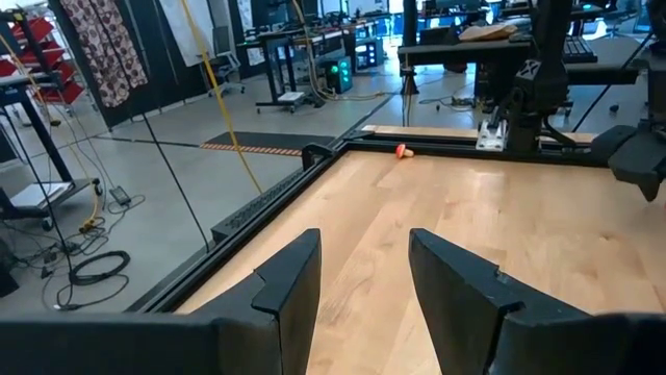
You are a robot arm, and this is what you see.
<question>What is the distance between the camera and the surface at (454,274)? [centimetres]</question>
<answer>I'd say 7.6 centimetres.</answer>
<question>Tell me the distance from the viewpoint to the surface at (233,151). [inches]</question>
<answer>About 140.0 inches from the camera.</answer>
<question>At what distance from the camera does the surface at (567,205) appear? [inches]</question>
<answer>Around 19.7 inches.</answer>
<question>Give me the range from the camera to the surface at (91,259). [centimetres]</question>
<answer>The camera is 212.2 centimetres from the surface at (91,259).</answer>
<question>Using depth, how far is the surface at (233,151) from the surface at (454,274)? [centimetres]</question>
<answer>~367.7 centimetres</answer>
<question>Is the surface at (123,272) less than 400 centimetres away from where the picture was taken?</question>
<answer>Yes</answer>
